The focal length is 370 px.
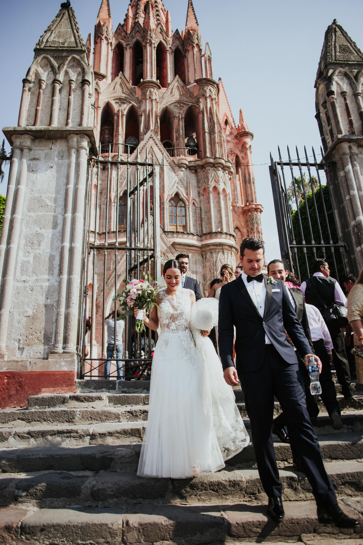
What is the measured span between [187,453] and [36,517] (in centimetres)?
120

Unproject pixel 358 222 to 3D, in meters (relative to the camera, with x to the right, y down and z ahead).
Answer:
(3.27, -0.92, 6.80)

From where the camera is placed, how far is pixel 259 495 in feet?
9.86

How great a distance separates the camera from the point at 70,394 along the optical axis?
4734mm

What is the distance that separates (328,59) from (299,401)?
7900 mm

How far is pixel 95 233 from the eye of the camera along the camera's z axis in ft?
28.9

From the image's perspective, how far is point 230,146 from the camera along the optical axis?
29812 mm

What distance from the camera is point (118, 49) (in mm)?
30703

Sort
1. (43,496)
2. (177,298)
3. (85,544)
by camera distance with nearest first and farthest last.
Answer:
(85,544), (43,496), (177,298)

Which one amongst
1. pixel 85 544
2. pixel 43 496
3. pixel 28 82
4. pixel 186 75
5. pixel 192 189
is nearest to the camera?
pixel 85 544

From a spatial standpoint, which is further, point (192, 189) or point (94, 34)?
point (94, 34)

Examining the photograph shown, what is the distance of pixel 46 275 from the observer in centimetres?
588

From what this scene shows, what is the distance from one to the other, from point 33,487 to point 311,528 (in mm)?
2136

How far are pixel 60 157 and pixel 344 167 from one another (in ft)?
17.6

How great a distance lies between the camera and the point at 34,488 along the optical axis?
2961 millimetres

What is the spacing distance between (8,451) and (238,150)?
2965 cm

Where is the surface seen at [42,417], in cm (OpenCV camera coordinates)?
(-163, 170, 431)

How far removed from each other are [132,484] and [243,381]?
123cm

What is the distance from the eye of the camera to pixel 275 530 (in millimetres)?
2541

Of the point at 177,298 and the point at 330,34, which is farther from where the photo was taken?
the point at 330,34

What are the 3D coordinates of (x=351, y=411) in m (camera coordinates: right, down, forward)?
(2.06, 1.69, 4.45)

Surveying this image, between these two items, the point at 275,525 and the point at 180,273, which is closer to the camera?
the point at 275,525

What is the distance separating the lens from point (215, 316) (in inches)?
149
